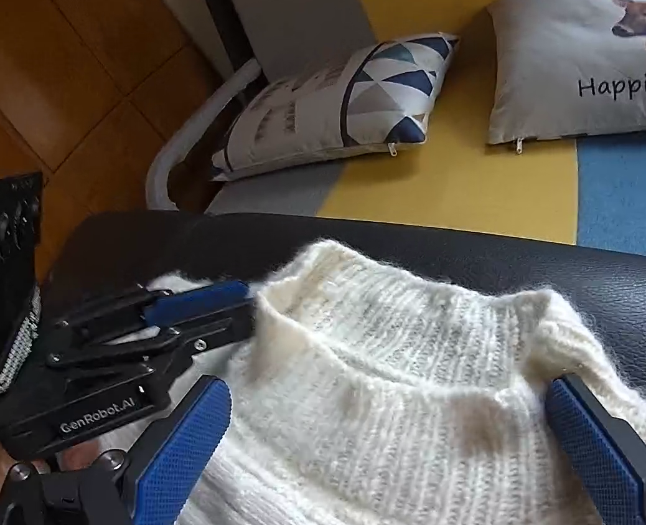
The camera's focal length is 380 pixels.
Prompt: What's farther from the viewpoint: the spot at pixel <341, 371> or the cream knit sweater at <424, 444>? Answer in a sentence.
Response: Given the spot at pixel <341, 371> and the cream knit sweater at <424, 444>, the farther one from the lens is the spot at pixel <341, 371>.

Prompt: Relative to the camera, is the spot at pixel <233, 442> farther off than the spot at pixel <419, 72>? Reply YES or NO.
Response: NO.

Prompt: Seen from the camera, which is farther off, the spot at pixel <208, 65> or the spot at pixel <434, 92>? Answer in a sentence.
Response: For the spot at pixel <208, 65> versus the spot at pixel <434, 92>, the deeper object is the spot at pixel <208, 65>.

